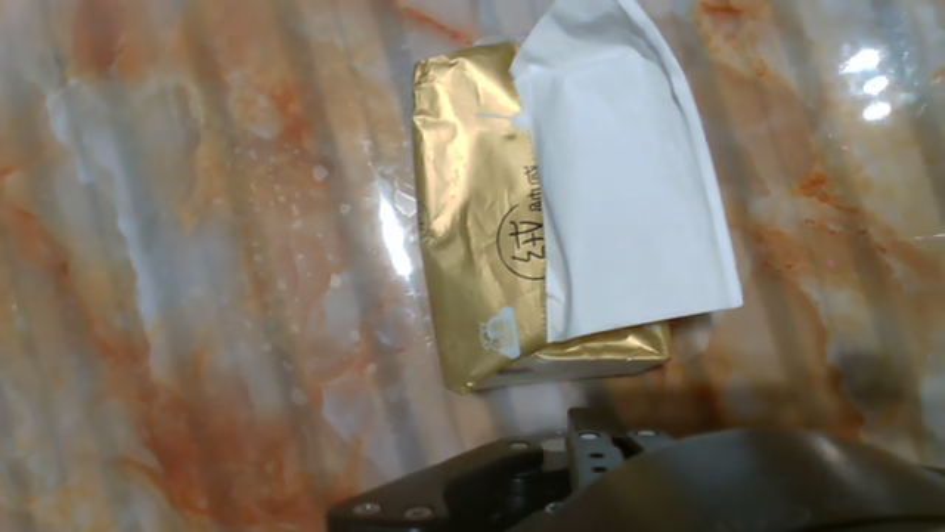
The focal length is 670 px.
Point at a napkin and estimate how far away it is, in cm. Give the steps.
Position in the image: (638, 241)
Opposite edges: (541, 174), (706, 142)
Apparent size = sqrt((706 - 541)**2 + (174 - 142)**2) = 168 px
True size ~ 6.0 cm
Distance from the camera = focal length * true size / apparent size = 670 * 6.0 / 168 = 23.9 cm
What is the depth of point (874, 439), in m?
0.30
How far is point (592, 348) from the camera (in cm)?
26.1
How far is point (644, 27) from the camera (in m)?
0.23
